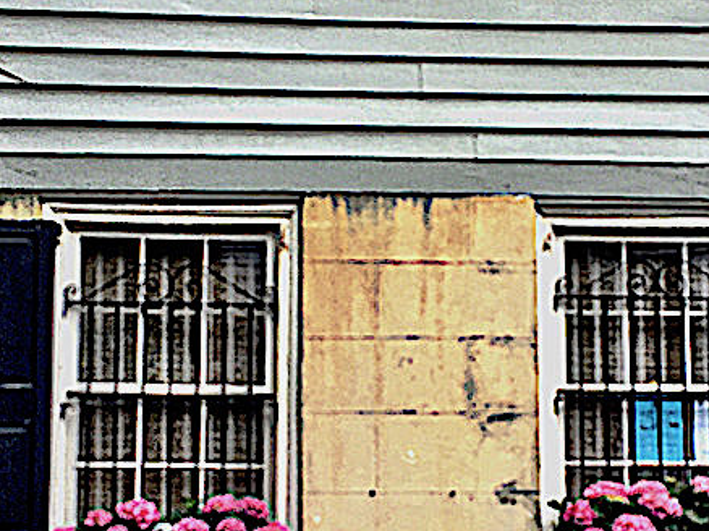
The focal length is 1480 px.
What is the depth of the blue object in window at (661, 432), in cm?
612.1
